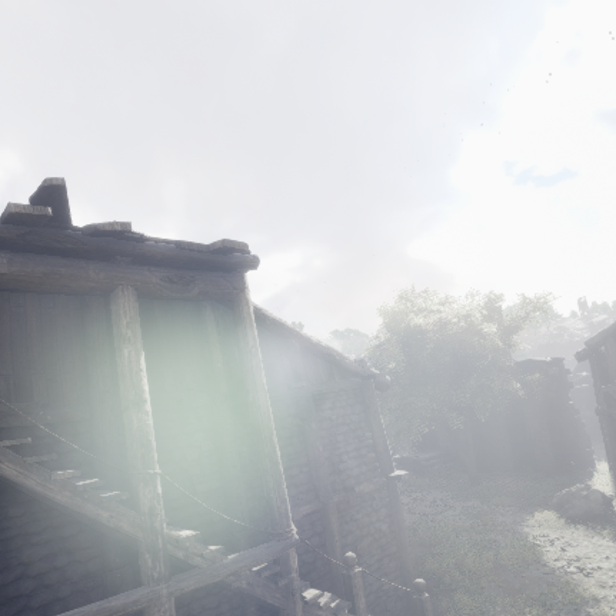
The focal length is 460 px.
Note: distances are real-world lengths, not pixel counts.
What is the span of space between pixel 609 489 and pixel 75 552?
2185 centimetres

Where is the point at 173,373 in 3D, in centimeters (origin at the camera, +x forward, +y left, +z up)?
(1022, 292, -149)

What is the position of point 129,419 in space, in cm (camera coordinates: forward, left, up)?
(734, 279, -179)

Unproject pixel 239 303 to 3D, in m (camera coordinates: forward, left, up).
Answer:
(9.18, 1.33, 0.05)

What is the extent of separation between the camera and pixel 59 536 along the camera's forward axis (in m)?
8.16

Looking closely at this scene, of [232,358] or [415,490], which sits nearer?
[232,358]

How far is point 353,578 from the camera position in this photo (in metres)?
8.84

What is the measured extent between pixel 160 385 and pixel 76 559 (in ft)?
11.3

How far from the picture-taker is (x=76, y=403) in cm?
895

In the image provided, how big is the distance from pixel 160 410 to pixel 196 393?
0.85 meters

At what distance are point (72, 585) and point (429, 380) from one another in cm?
1964

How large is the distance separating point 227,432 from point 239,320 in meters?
2.95

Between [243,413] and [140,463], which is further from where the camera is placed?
[243,413]

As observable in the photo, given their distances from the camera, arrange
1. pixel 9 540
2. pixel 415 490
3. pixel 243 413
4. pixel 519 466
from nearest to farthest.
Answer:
pixel 9 540, pixel 243 413, pixel 415 490, pixel 519 466

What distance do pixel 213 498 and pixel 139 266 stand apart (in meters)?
5.25

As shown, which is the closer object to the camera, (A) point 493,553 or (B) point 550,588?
(B) point 550,588

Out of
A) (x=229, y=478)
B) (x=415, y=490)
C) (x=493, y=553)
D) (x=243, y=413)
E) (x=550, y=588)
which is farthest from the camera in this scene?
(x=415, y=490)

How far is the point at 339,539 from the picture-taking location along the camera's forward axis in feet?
36.8

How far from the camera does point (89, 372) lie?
9156mm

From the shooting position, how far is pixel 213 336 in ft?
35.8

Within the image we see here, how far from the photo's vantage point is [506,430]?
92.2 feet

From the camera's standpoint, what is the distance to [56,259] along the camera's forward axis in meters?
7.35

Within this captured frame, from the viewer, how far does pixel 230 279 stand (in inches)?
359
